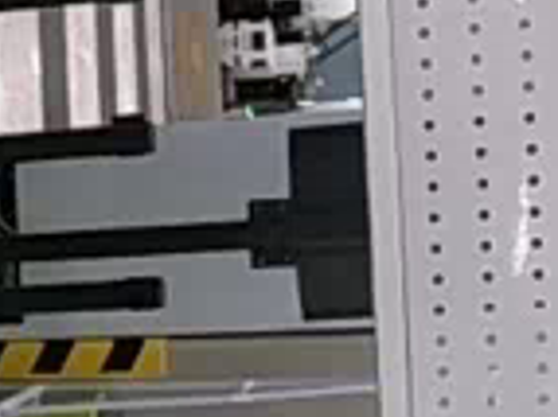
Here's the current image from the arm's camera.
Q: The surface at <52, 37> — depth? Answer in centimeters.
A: 285.8 cm
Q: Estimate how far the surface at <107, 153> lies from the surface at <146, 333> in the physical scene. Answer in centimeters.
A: 64.8 cm
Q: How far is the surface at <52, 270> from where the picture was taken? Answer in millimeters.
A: 2166 mm
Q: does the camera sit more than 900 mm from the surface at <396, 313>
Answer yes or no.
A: No
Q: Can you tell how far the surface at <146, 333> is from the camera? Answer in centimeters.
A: 213.1 cm
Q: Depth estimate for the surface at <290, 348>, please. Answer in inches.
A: 80.8 in
